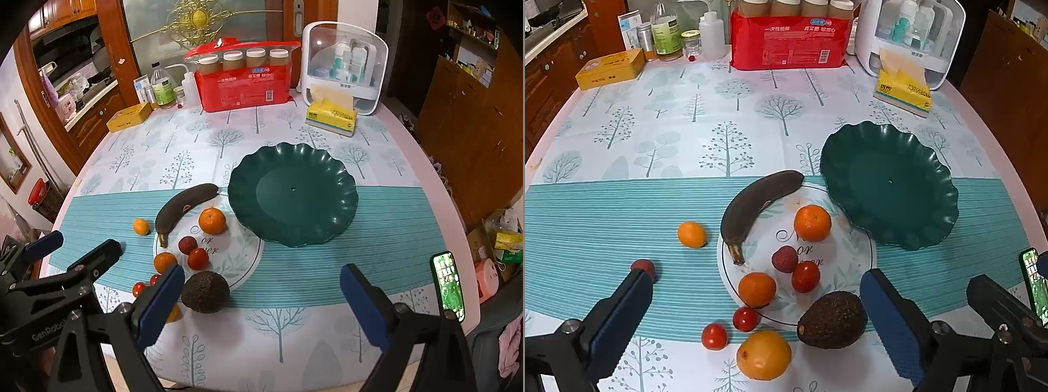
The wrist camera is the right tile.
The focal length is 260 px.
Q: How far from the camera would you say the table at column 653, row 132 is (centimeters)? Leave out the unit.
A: 45
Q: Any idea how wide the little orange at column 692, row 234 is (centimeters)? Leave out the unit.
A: 4
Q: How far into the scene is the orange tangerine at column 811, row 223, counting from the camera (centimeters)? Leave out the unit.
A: 30
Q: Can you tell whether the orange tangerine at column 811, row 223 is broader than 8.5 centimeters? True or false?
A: false
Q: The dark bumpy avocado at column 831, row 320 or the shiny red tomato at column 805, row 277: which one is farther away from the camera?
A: shiny red tomato
